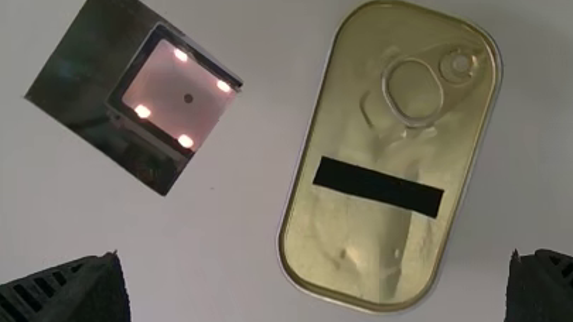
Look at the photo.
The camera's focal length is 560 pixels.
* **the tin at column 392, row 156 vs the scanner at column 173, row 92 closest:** The tin
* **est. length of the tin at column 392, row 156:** 10.0 cm
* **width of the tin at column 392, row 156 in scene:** 5.5 cm
